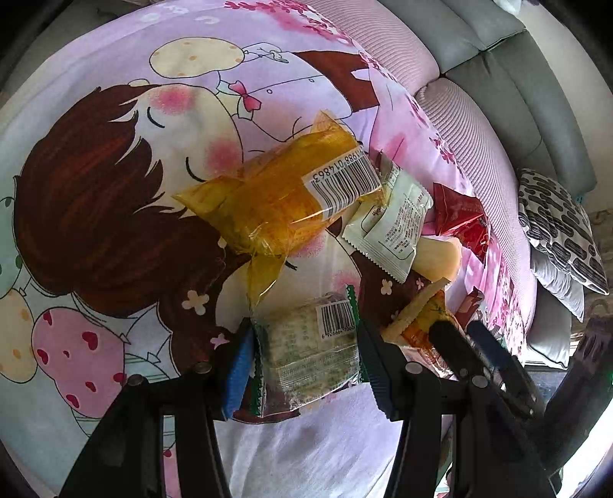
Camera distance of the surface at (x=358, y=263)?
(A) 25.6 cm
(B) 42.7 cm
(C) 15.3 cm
C
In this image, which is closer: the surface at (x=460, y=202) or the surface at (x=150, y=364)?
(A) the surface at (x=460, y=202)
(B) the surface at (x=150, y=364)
B
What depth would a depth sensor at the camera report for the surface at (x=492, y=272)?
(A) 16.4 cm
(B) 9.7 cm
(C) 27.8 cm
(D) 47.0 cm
C
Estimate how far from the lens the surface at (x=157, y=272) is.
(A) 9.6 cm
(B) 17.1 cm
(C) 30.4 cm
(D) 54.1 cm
A
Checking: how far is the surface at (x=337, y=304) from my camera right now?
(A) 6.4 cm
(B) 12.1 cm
B
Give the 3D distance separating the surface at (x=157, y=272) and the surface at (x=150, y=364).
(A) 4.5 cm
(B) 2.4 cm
A
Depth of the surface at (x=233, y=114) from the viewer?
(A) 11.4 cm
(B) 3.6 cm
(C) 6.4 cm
A
